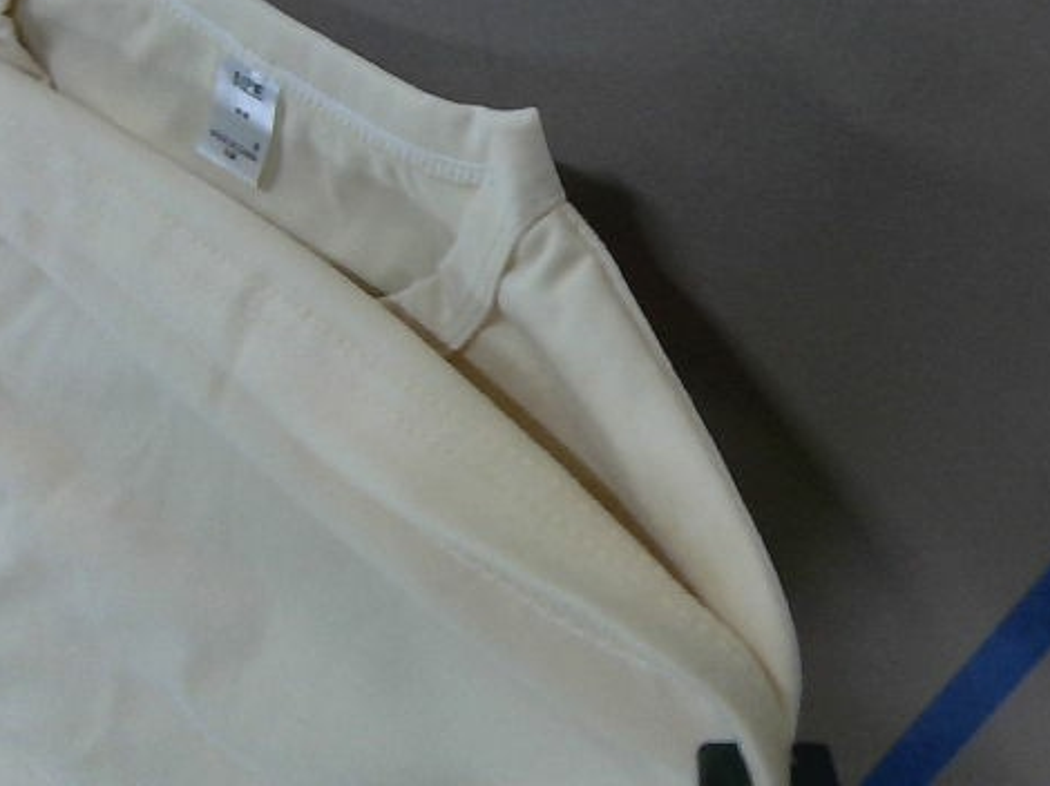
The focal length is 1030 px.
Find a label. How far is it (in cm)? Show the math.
Pixel: (237, 137)
Edge pixels: (227, 170), (255, 69)
Size in the image = √((255 - 227)² + (170 - 69)²) = 105 px
True size ≈ 2.5 cm
Depth = focal length · true size / size in the image = 1030 · 2.5 / 105 = 24.5 cm
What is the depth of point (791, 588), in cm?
22.8
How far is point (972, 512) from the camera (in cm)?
21.1
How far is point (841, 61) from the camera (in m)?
0.206
